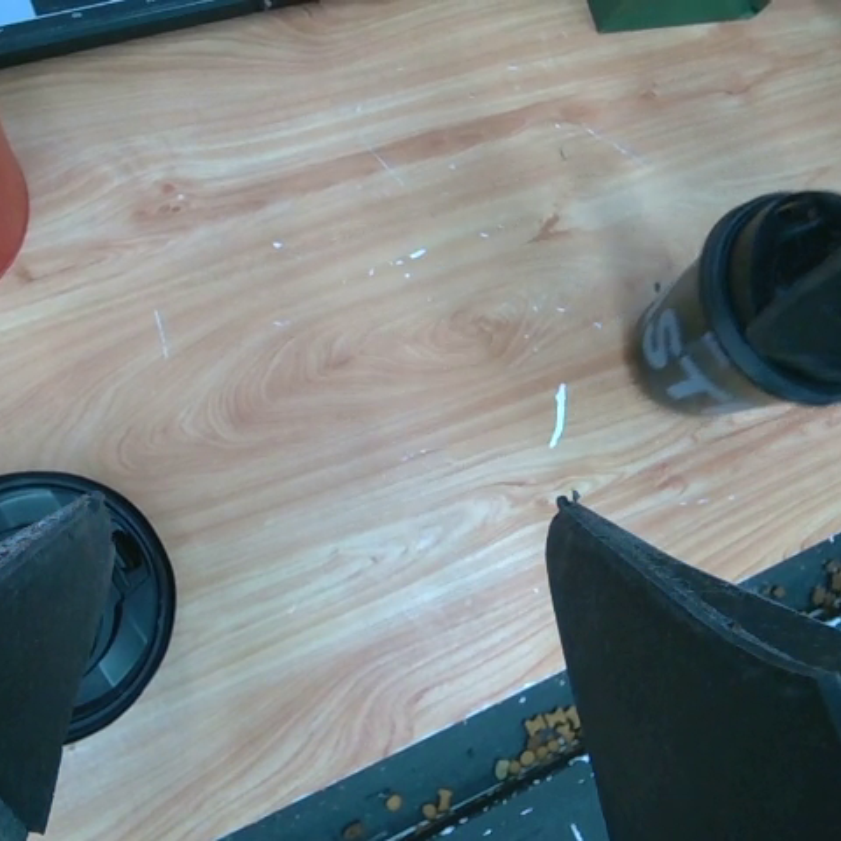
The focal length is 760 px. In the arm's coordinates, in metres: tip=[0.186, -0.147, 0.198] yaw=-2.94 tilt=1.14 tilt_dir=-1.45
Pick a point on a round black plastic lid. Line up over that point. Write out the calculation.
Round black plastic lid: pixel (4, 503)
Spot straight below the gripper: (257, 570)
Error right in the picture ≈ -0.093 m
Error up in the picture ≈ 0.018 m
Picture right, in the arm's axes = (cos(yaw), sin(yaw)) = (cos(-2.94), sin(-2.94)) = (-0.980, -0.200)
Picture up, in the arm's axes = (-sin(yaw), cos(yaw)) = (0.200, -0.980)
Move = error right × picture right + error up × picture up = -0.093 × (-0.980, -0.200) + 0.018 × (0.200, -0.980) = (0.095, 0.001) m
Goal = tip + move = (0.186, -0.147) + (0.095, 0.001) = (0.281, -0.146) m
Distance to move = √(0.095² + 0.001²) = 0.095 m
Lined up before moving (within 0.02 m)? 0.095 ≥ 0.02, so no
